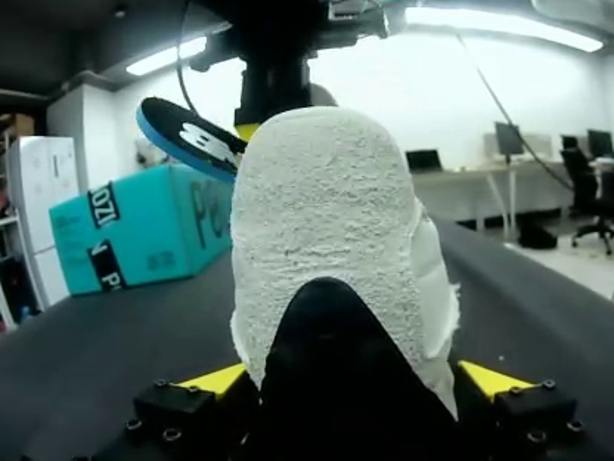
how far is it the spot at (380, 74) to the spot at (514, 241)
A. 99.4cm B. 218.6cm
B
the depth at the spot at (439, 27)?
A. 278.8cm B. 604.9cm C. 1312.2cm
A
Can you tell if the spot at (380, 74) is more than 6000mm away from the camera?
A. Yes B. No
B
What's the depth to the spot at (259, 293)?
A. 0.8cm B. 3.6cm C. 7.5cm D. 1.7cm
C
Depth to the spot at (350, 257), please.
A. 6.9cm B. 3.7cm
A
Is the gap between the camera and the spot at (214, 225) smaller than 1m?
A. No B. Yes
B
